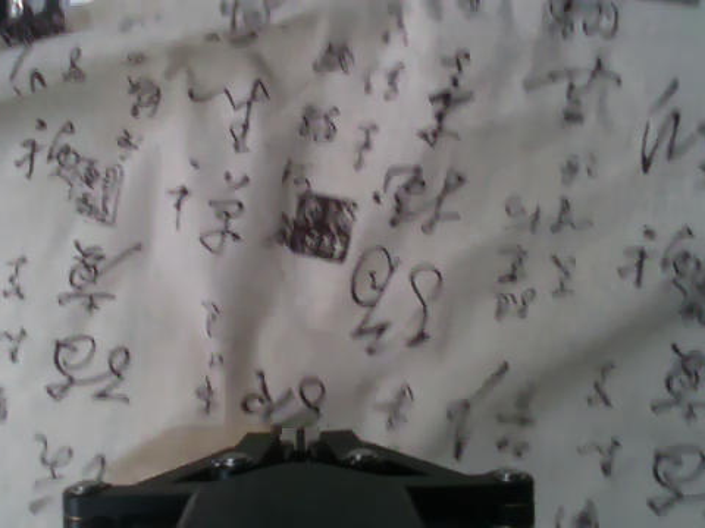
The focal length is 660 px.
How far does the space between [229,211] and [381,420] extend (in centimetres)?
12.5

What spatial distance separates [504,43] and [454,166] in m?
0.065

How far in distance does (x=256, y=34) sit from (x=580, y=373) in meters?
0.227

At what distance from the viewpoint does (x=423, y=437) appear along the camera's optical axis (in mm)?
321

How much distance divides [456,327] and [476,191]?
0.218ft

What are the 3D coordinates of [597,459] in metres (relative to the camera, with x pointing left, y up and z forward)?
(-0.114, -0.092, 0.321)

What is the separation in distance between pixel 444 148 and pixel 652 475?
181 millimetres

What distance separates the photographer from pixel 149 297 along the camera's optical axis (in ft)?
1.069

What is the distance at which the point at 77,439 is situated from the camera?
1.061 ft

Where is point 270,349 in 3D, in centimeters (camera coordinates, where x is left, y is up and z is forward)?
(4.0, -4.2, 32.3)

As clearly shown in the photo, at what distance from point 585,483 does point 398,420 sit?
0.091m

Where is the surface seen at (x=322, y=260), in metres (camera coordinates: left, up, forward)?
(0.015, 0.002, 0.324)

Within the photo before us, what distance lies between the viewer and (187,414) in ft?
1.060

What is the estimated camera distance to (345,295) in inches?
12.76

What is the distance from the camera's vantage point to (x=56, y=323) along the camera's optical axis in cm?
32.6

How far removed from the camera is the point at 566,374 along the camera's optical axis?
322 millimetres

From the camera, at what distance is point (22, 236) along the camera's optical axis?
0.325 meters

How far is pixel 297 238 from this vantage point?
1.064 feet
